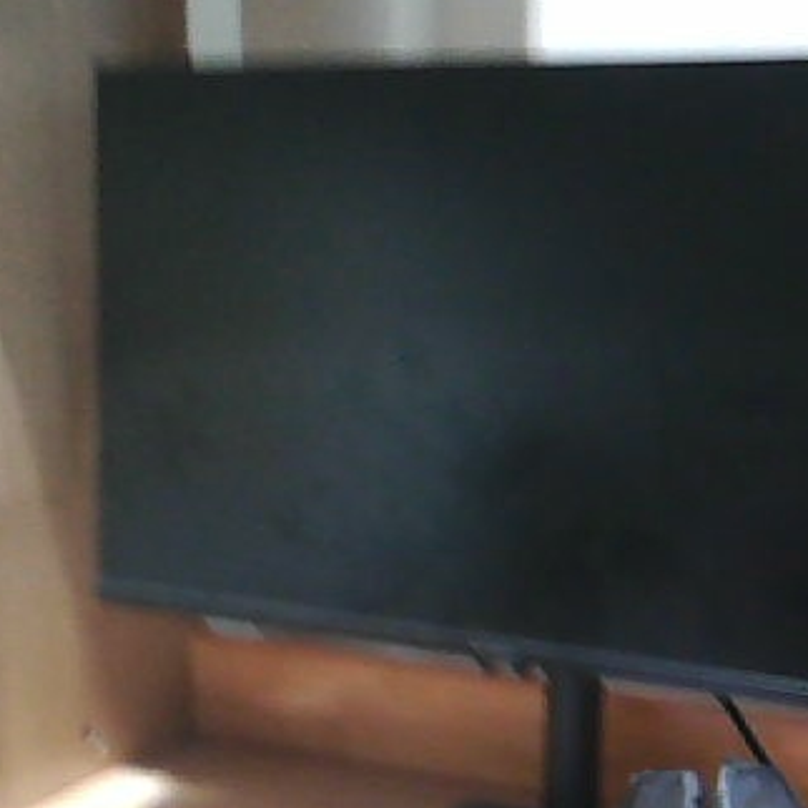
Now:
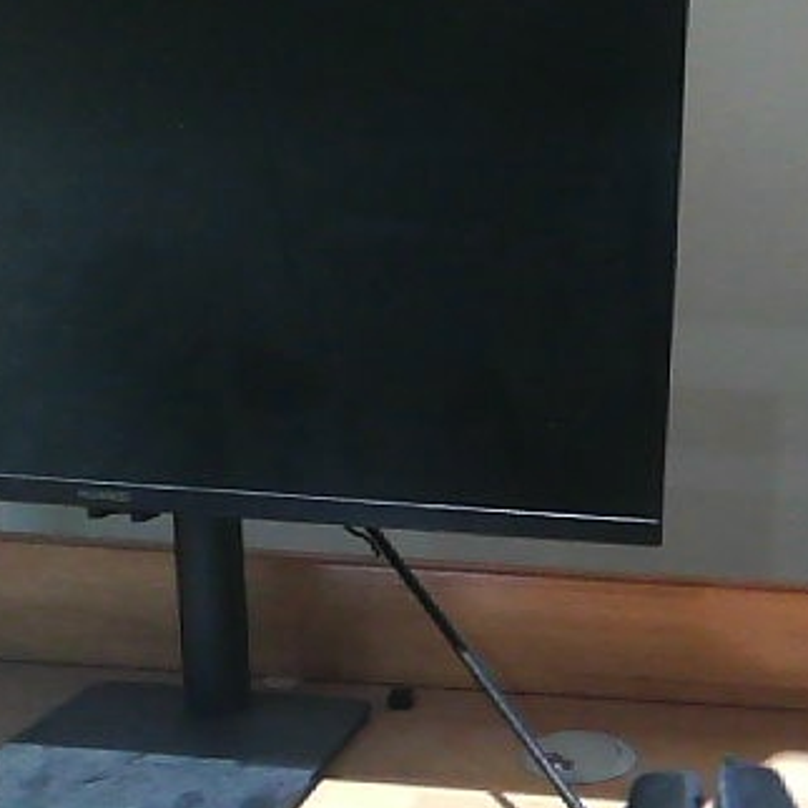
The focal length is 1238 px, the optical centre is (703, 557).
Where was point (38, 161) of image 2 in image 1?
[462, 359]
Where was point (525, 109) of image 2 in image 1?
out of view
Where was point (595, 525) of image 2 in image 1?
out of view
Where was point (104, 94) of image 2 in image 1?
[519, 302]
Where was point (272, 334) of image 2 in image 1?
[644, 514]
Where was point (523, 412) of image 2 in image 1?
out of view
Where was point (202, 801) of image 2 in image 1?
out of view
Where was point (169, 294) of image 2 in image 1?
[559, 476]
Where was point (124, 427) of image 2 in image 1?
[513, 590]
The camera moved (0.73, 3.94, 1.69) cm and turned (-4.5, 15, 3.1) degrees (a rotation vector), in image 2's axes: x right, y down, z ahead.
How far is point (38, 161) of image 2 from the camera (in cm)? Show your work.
Same point in image 1: (462, 359)
Lens distortion: small
Without the rotation = (462, 359) rotated by (4.5, -15, -3.1) degrees = (76, 258)
Shift in y = 258 - 161 = 97 px
Pixels from centre = 258 - 557 = -299 px
Depth = (focal length * move down - pixels from centre * move ahead) / shift = (1238 * 3.94 - (-299) * 1.69) / 97 = (4877.72 - (-505.31)) / 97 = 5383.03 / 97 = 55.5 cm
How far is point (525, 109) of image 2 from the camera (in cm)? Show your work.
Same point in image 1: out of view, so can't triangulate
Estimated depth ~ 54.8 cm
